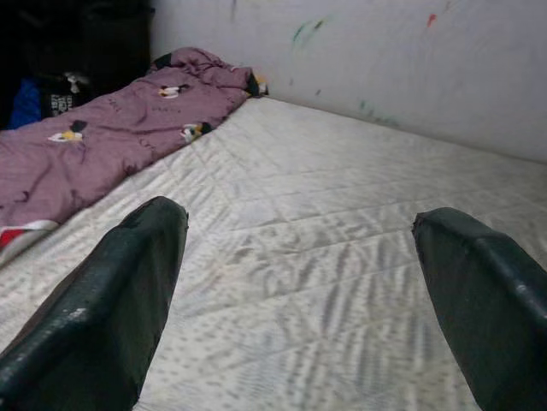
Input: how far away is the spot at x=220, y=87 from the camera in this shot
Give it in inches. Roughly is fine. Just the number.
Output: 53
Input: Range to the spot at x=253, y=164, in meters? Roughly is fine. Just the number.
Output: 0.96
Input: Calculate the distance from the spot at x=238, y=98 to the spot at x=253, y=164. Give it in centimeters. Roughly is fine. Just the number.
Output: 46
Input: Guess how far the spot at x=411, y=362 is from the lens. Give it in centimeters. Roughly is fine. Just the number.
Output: 52
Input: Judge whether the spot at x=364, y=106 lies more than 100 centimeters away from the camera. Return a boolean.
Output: True
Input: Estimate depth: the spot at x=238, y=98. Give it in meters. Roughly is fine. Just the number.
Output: 1.32
